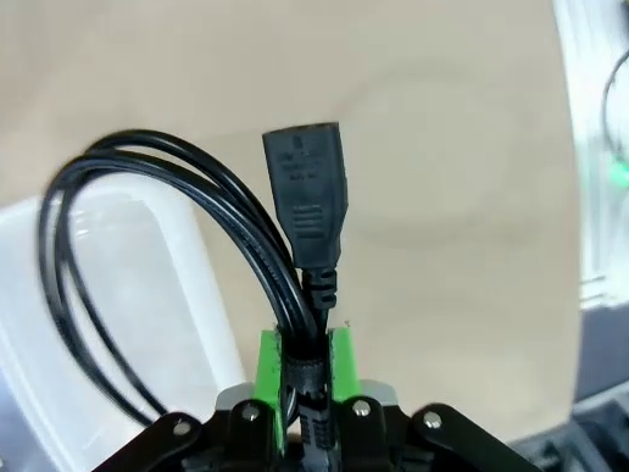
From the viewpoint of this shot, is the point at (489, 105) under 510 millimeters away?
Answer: yes
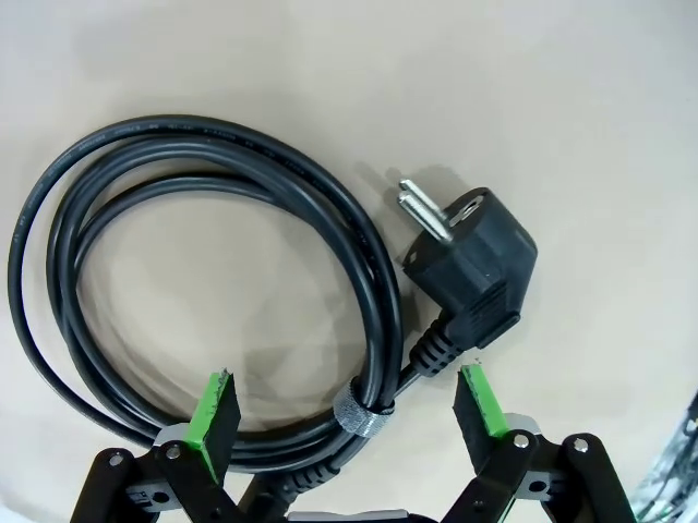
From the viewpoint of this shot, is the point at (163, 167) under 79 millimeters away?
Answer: no
